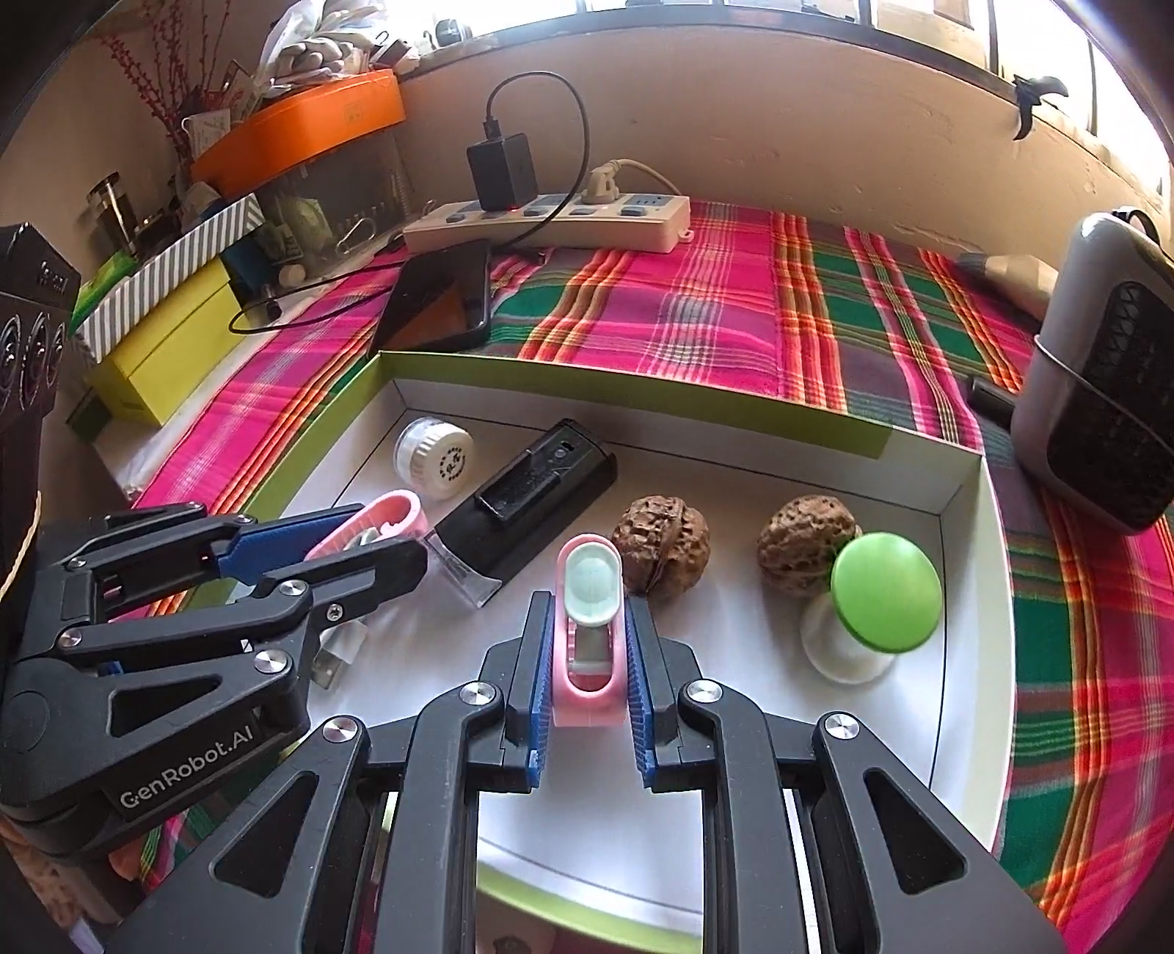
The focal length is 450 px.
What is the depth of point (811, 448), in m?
0.135
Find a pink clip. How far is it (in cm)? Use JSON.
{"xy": [588, 693], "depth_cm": 9.7}
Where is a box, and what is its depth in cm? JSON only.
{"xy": [601, 856], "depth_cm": 8.9}
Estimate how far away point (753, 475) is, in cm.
15.4
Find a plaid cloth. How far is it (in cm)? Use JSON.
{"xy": [780, 306], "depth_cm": 22.9}
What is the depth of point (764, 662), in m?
0.115
